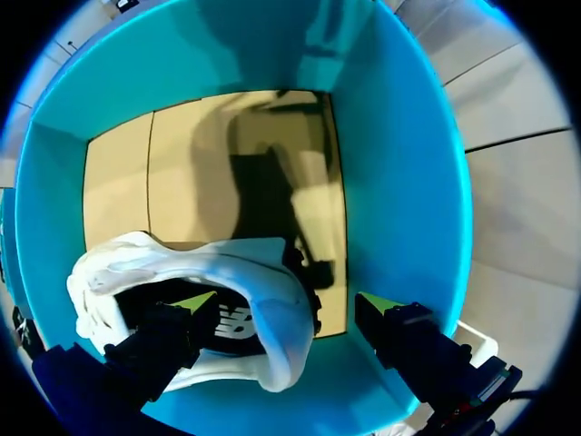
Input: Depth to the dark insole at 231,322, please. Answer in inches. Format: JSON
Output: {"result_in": 5.2}
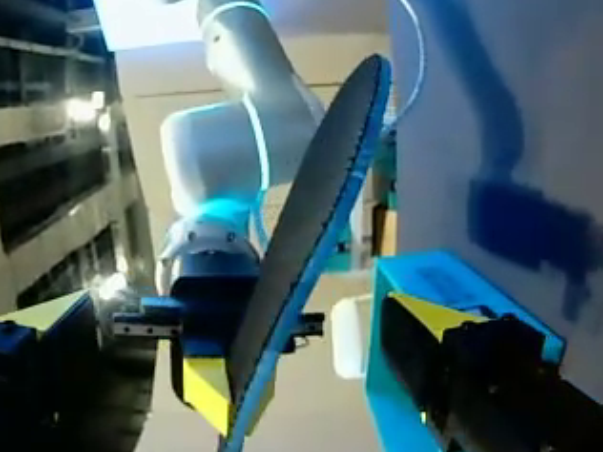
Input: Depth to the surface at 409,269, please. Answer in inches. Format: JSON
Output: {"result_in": 25.6}
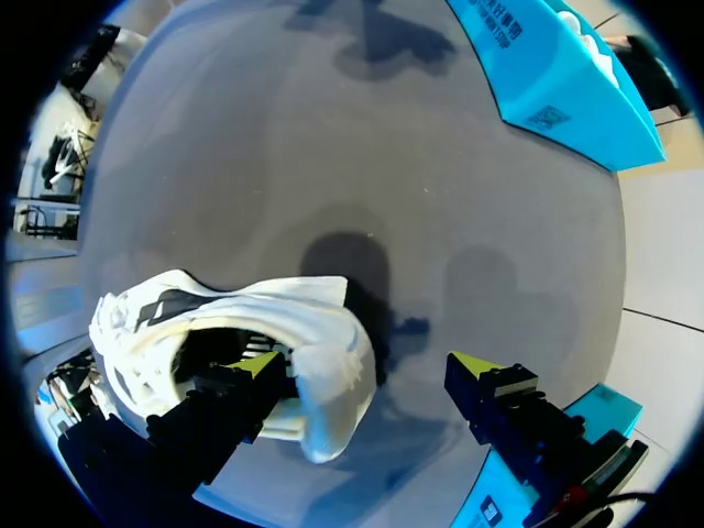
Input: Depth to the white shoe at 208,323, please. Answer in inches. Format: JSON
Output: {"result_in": 3.4}
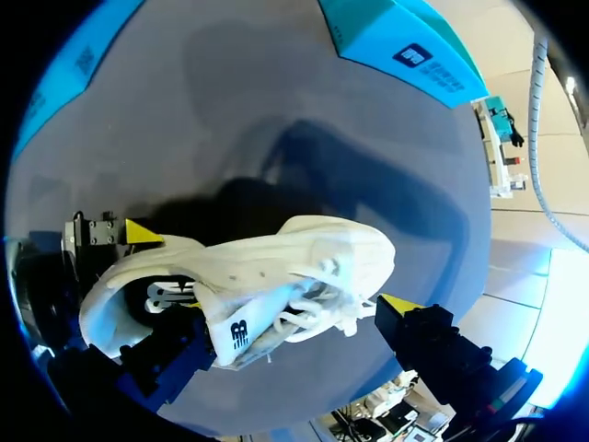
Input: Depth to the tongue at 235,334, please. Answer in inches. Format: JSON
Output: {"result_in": 3.5}
